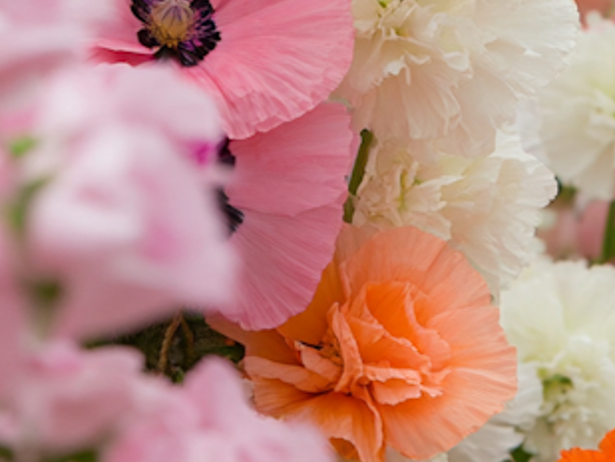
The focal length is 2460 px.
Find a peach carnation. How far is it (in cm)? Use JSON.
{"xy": [387, 349], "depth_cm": 53.0}
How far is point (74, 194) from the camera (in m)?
0.379
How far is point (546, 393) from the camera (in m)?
0.597
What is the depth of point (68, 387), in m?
0.395
